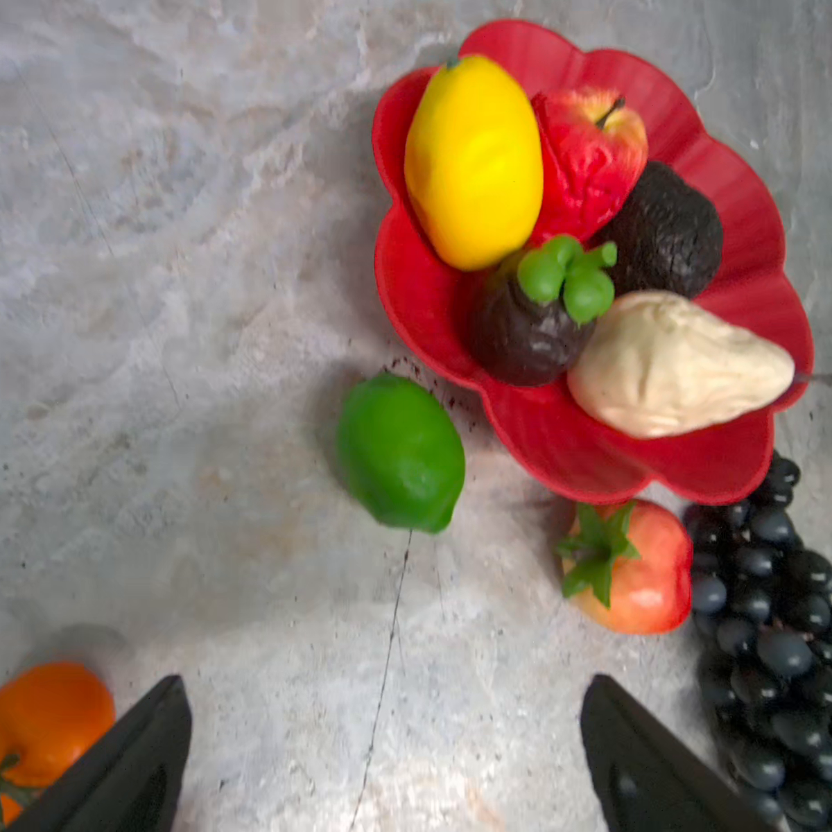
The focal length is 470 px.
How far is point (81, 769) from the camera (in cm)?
6.8
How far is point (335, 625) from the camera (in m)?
0.203
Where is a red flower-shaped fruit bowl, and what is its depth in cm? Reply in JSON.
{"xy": [586, 460], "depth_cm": 21.6}
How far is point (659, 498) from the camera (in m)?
0.264
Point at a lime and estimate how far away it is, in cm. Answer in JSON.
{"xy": [401, 448], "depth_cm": 18.1}
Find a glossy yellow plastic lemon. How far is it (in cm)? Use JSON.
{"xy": [475, 145], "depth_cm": 19.1}
